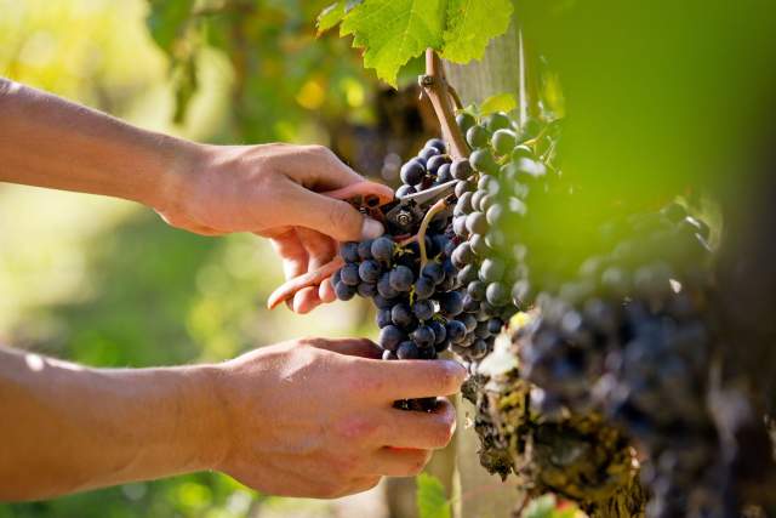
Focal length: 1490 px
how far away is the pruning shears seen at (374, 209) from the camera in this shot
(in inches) 37.8
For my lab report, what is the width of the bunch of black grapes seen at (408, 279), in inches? 2.9
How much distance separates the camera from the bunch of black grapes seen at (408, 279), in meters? 0.888
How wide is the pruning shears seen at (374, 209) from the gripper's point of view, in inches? 1.8
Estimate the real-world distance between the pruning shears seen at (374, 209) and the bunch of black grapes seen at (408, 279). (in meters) 0.087
